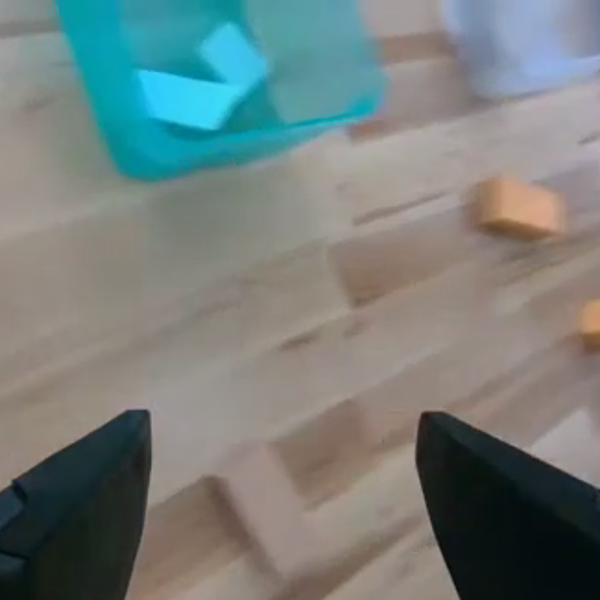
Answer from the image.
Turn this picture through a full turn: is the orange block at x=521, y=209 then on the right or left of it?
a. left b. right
b. right
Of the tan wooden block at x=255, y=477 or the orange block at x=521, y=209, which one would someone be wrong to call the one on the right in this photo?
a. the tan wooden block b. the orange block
a. the tan wooden block
